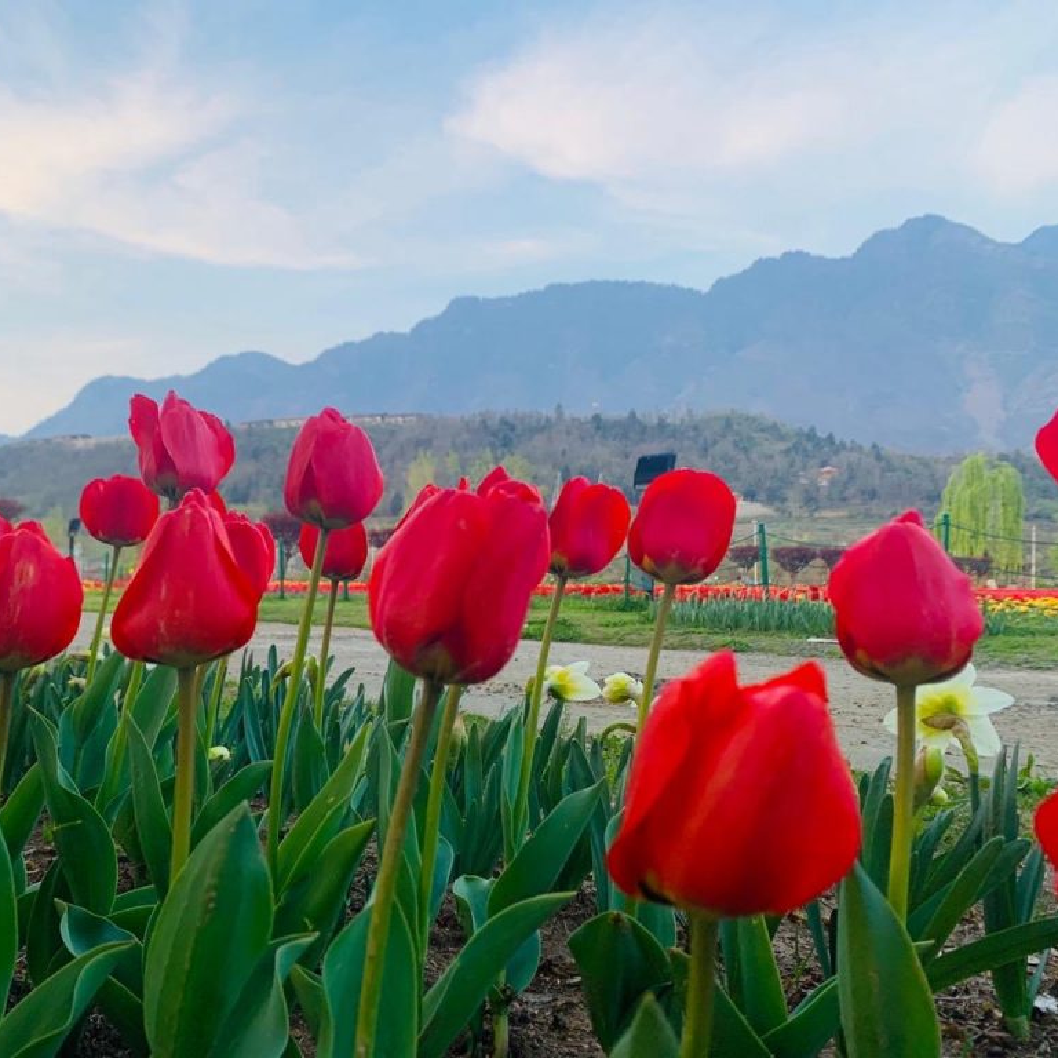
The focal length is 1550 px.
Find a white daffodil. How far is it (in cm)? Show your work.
Location: (956, 714)
Endpoints: (886, 715), (1011, 703)
Size in pixels = √((1011 - 886)² + (715 - 703)²) = 126 px
True size ≈ 7.6 cm
Depth = focal length · true size / size in pixels = 1550 · 7.6 / 126 = 93.5 cm
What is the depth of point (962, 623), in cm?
62.2
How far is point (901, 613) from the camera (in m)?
0.622
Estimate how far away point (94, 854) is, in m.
0.752
